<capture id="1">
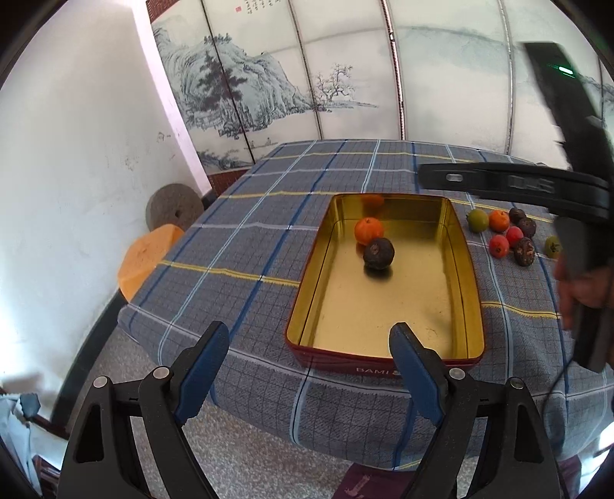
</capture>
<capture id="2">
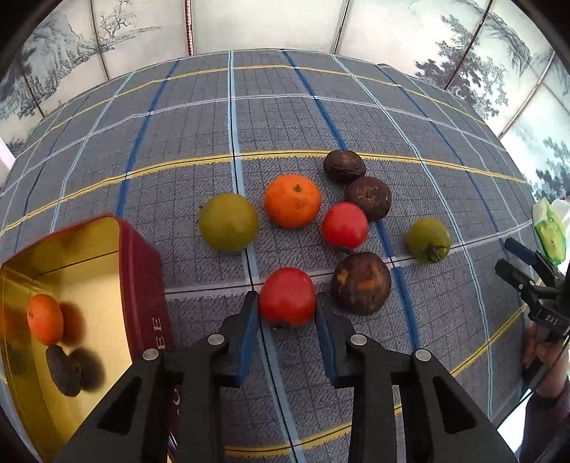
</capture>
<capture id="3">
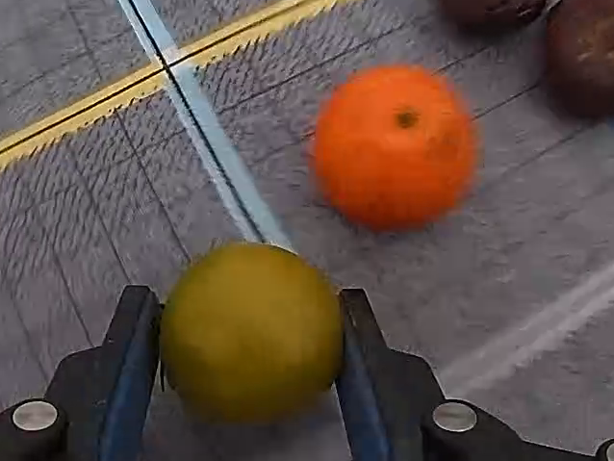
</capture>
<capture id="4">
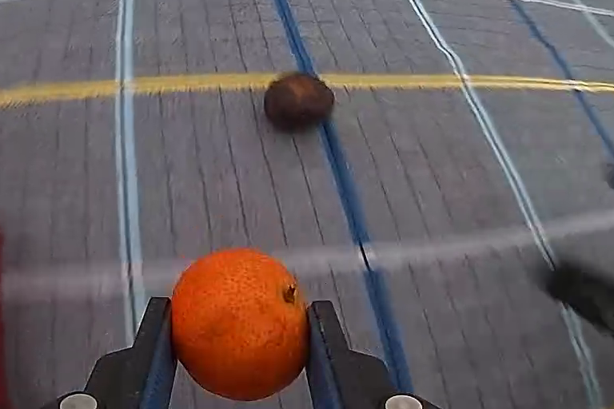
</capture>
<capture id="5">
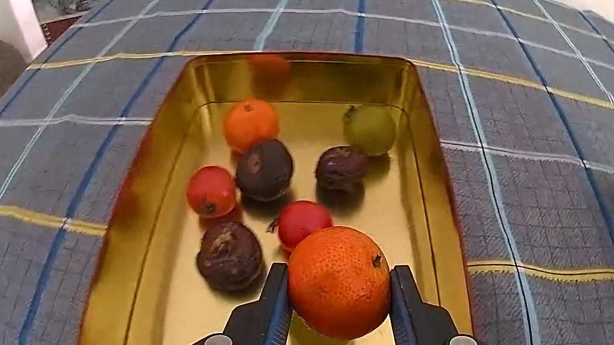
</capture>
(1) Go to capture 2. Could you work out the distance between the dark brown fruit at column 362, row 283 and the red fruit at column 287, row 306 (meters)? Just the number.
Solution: 0.046
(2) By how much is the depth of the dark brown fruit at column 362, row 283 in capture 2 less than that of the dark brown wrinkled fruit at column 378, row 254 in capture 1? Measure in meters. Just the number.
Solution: 0.154
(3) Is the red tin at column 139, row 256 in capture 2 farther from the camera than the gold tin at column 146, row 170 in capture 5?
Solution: no
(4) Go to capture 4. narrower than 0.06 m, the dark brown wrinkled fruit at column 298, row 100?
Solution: yes
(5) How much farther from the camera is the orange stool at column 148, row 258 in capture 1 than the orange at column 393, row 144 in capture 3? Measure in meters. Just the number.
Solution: 0.616
